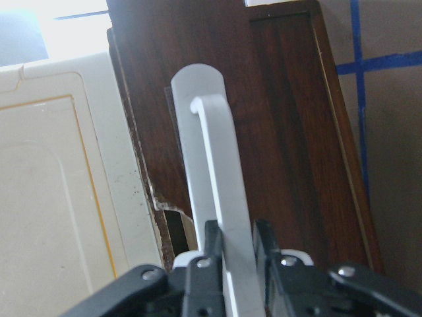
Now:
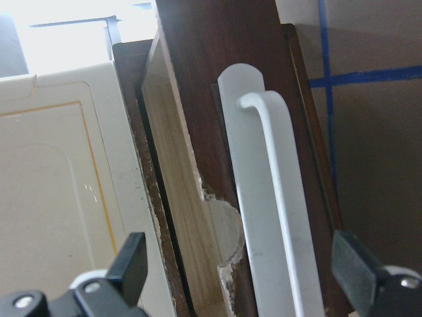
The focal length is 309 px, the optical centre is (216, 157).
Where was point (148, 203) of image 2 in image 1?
[148, 209]
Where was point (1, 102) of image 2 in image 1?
out of view
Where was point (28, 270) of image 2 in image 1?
[17, 282]
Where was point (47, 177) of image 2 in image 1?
[36, 180]
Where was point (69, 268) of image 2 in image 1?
[61, 281]
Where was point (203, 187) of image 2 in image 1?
moved
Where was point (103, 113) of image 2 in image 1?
[97, 108]
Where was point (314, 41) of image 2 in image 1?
[342, 19]
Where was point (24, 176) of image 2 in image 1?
[11, 179]
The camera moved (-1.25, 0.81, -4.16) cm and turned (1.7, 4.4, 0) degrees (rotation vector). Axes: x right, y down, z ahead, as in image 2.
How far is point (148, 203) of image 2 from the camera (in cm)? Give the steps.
In image 1: (148, 209)
Lens distortion: small
Without the rotation = (148, 209) rotated by (-1.7, -4.4, 0) degrees = (122, 220)
Shift in x = 122 − 148 = -26 px
Pixels from centre = 122 − 216 = -94 px
Depth = (focal length × move right − pixels from centre × move ahead) ÷ shift = (309 × (-1.25) − (-94) × (-4.16)) ÷ (-26) = (-386.25 − 391.04) ÷ (-26) = -777.29 ÷ (-26) = 29.9 cm
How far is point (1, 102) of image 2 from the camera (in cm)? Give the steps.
In image 1: out of view, so can't triangulate
Depth by eye ≈ 27.7 cm
